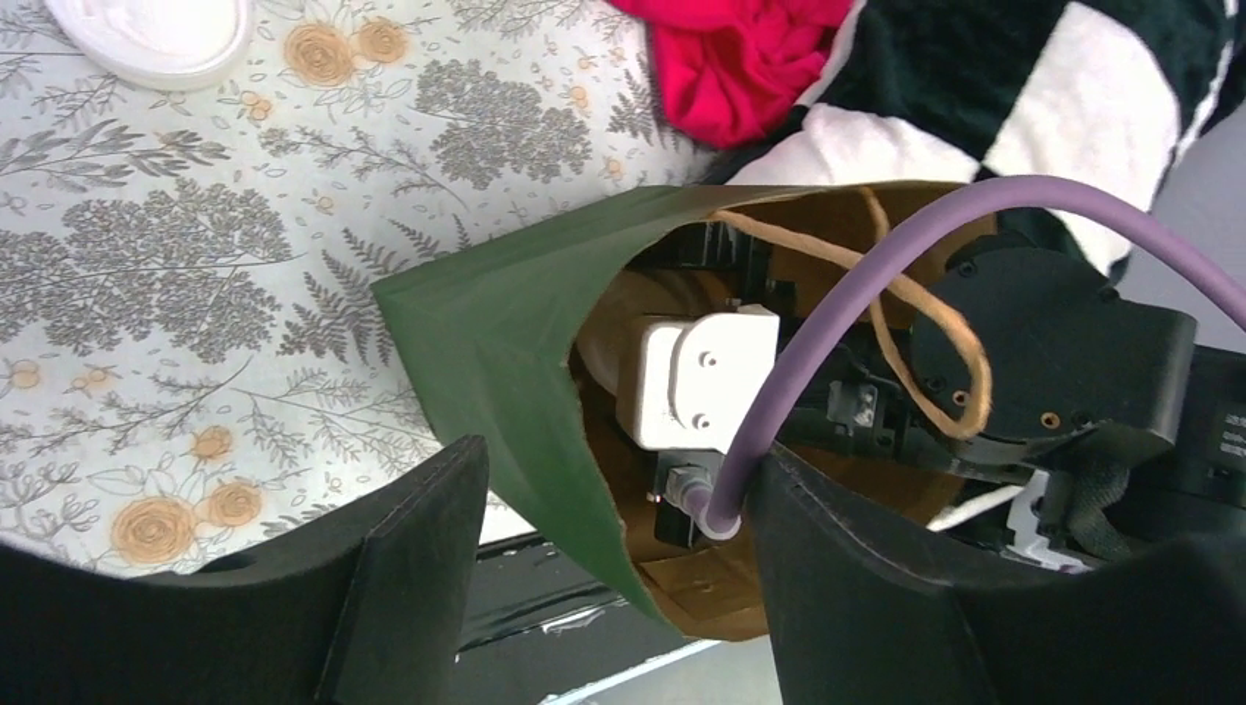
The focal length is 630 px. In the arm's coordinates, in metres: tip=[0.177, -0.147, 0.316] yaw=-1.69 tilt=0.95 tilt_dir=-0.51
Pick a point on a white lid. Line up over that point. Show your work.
White lid: pixel (166, 43)
Where the gripper would land: (403, 377)
Gap right in the image ≈ -0.126 m
Gap up in the image ≈ 0.186 m
Image right, in the arm's axes = (cos(yaw), sin(yaw)) = (cos(-1.69), sin(-1.69)) = (-0.119, -0.993)
Image up, in the arm's axes = (-sin(yaw), cos(yaw)) = (0.993, -0.119)
Move = gap right × image right + gap up × image up = -0.126 × (-0.119, -0.993) + 0.186 × (0.993, -0.119) = (0.200, 0.103) m
New position = tip + move = (0.177, -0.147) + (0.200, 0.103) = (0.377, -0.044) m
Distance to move = √(0.200² + 0.103²) = 0.225 m
Lined up before moving (within 0.02 m)? 0.225 ≥ 0.02, so no
